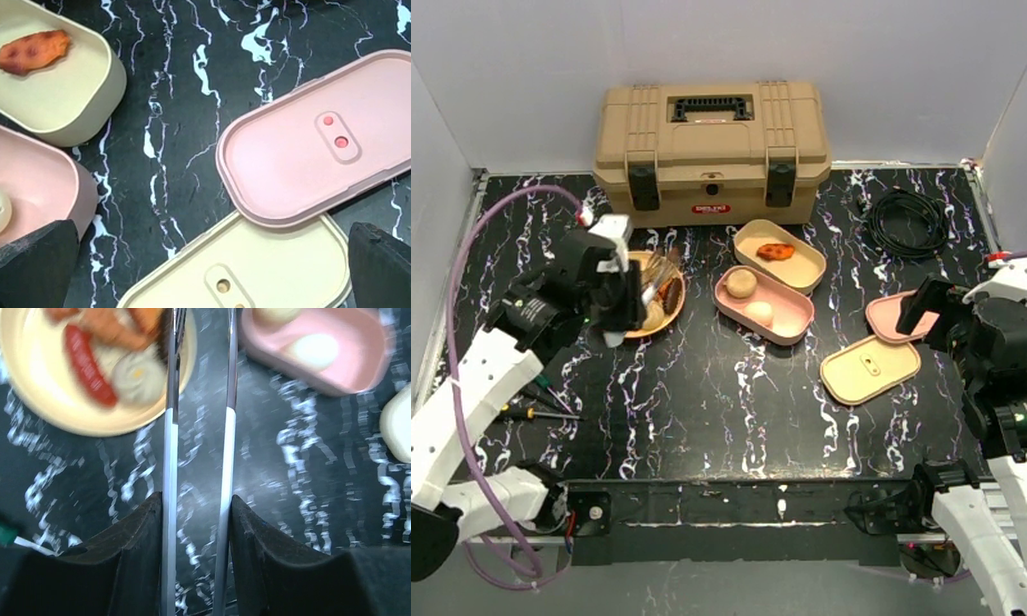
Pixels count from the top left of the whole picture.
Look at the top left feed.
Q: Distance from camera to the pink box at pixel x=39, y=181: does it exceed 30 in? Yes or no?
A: No.
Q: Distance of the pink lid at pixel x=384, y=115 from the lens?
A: About 15 in.
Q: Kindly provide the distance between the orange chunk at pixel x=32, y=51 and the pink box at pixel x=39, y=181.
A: About 5 in.
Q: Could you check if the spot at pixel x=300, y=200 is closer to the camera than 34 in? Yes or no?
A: Yes.
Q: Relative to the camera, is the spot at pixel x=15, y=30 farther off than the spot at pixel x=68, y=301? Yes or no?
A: Yes.
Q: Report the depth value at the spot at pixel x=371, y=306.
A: About 5 in.
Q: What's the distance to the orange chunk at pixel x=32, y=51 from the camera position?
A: About 18 in.
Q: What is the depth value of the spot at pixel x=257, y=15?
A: About 17 in.
